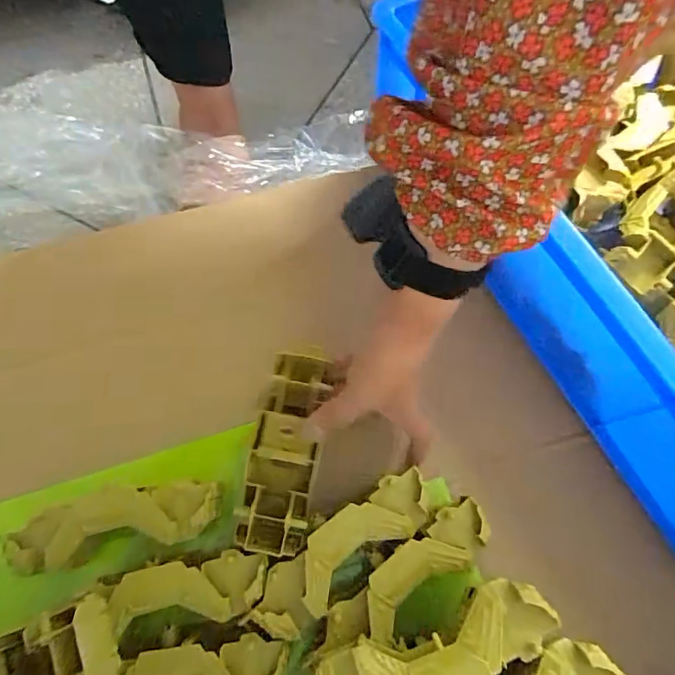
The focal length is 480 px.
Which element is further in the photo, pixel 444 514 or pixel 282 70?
pixel 282 70

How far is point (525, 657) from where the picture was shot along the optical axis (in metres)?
0.30

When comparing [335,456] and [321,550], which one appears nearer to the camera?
[321,550]

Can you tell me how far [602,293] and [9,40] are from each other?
0.93 metres

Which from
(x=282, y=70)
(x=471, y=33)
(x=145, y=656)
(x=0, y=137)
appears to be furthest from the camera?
(x=282, y=70)

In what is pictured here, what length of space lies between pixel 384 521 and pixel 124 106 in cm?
68.0

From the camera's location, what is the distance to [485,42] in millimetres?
203

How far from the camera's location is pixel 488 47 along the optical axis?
204mm

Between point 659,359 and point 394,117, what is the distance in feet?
0.81

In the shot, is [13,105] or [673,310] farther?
[13,105]

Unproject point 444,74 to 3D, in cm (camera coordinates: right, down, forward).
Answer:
(5.0, -12.3, 22.4)

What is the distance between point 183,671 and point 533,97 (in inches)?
16.26

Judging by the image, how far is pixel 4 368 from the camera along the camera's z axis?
19.29 inches

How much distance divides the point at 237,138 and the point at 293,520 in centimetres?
46.1

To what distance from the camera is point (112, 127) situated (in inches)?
26.65

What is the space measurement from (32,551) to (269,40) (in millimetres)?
787

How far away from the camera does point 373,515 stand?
1.216 ft

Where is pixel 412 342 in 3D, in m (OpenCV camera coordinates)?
(0.049, 0.004, 0.309)

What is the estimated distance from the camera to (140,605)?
1.132 ft

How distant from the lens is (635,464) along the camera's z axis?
400 millimetres

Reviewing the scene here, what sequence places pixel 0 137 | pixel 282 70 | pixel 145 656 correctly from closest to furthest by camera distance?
pixel 145 656 < pixel 0 137 < pixel 282 70

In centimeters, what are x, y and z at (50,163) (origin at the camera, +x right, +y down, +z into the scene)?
(-38.3, -23.2, 63.7)

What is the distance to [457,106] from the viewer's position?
0.23 m
